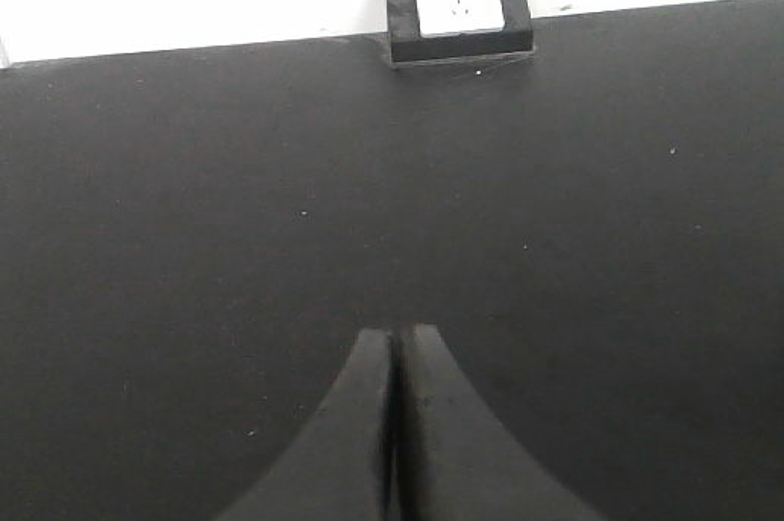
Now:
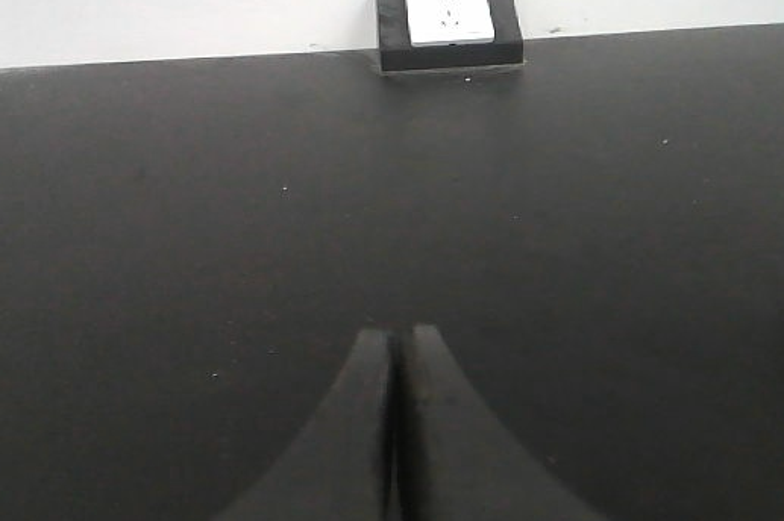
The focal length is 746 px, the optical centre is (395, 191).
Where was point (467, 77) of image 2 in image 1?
[478, 70]
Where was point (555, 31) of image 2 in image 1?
[566, 8]
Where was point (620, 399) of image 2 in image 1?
[623, 457]
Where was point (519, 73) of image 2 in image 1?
[529, 63]
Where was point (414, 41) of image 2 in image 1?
[424, 32]
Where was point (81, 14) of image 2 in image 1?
[90, 6]
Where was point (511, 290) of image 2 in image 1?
[522, 333]
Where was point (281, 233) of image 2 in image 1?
[303, 267]
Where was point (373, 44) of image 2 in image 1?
[384, 30]
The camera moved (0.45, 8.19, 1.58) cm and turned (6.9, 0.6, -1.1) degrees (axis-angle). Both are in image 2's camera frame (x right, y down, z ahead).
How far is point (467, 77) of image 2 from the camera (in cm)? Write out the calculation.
In image 1: (478, 70)
Lens distortion: small
Corrected for the turn = (478, 70) rotated by (-6.9, -0.6, 1.1) degrees = (471, 162)
Disparity in y = 162 − 77 = 85 px
Pixels from centre = 162 − 191 = -29 px
Depth = (focal length × move down − pixels from centre × move ahead) ÷ disparity = (746 × 8.19 − (-29) × 1.58) ÷ 85 = (6109.74 − (-45.82)) ÷ 85 = 6155.56 ÷ 85 = 72.4 cm
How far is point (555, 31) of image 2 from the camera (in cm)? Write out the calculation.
In image 1: (566, 8)
Lens distortion: small
Corrected for the turn = (566, 8) rotated by (-6.9, -0.6, 1.1) degrees = (557, 104)
Disparity in y = 104 − 31 = 73 px
Pixels from centre = 104 − 191 = -87 px
Depth = (focal length × move down − pixels from centre × move ahead) ÷ disparity = (746 × 8.19 − (-87) × 1.58) ÷ 73 = (6109.74 − (-137.46)) ÷ 73 = 6247.2 ÷ 73 = 85.6 cm
